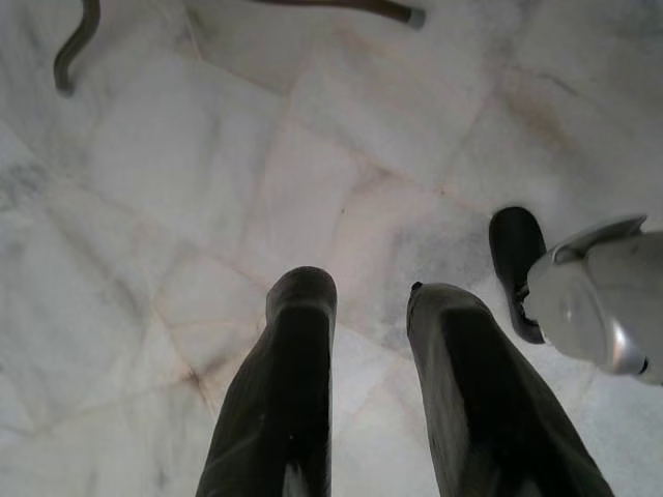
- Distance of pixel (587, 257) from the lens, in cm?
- 27.6 cm
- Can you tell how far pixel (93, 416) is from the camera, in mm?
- 849 mm
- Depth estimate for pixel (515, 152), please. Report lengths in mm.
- 616 mm
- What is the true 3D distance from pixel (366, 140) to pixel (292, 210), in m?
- 0.164 m
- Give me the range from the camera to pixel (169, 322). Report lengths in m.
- 0.774 m
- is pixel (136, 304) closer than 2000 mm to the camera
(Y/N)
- Y
